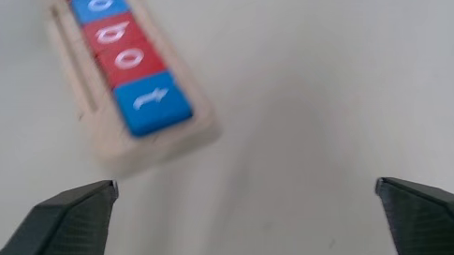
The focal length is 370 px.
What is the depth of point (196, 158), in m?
0.183
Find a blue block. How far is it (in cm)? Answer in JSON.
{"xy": [153, 104], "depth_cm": 18.9}
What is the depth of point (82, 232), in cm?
7.8
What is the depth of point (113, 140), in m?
0.190
